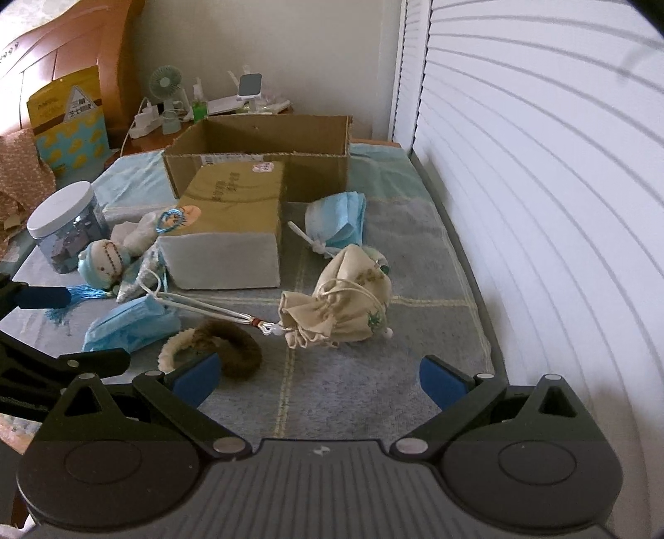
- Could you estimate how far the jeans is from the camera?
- Not in the image
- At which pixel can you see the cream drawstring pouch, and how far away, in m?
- (345, 299), 0.183 metres
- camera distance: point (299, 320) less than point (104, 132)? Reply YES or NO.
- YES
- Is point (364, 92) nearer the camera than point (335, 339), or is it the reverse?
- Point (335, 339)
